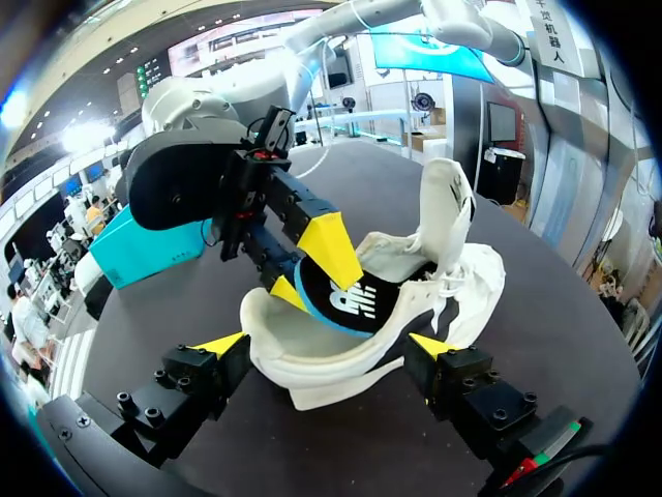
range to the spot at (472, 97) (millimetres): 1214
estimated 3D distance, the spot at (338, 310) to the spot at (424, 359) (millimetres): 56
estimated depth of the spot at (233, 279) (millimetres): 331
